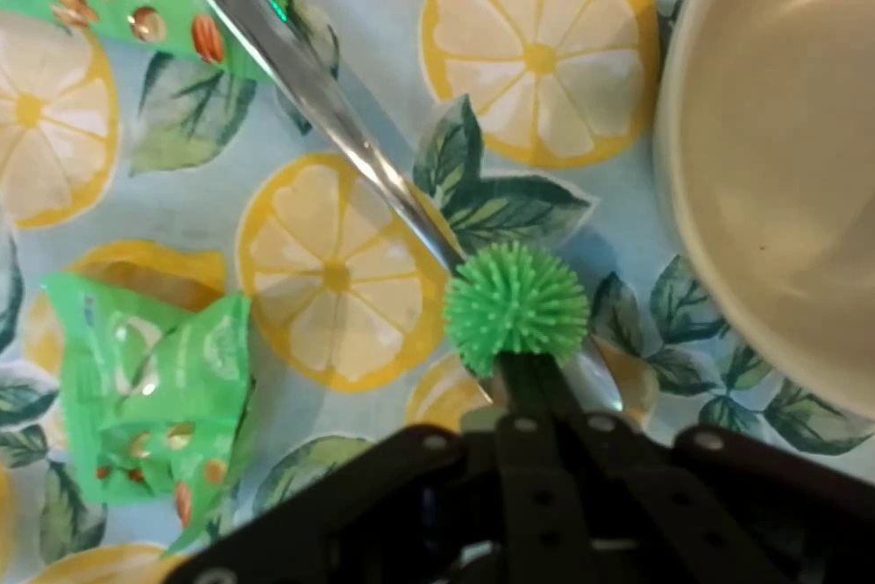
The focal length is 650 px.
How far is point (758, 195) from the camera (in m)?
0.205
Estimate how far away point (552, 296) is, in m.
0.173
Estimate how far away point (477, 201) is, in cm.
21.6
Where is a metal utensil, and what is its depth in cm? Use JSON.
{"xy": [374, 166], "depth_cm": 21.1}
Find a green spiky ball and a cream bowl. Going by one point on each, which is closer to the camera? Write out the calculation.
Green spiky ball: pixel (514, 306), depth ≈ 17.0 cm
Cream bowl: pixel (809, 179), depth ≈ 20.4 cm
Compare the depths: 17.0 < 20.4
Closer: green spiky ball
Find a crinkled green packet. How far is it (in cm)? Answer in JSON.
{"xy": [146, 401], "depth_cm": 18.9}
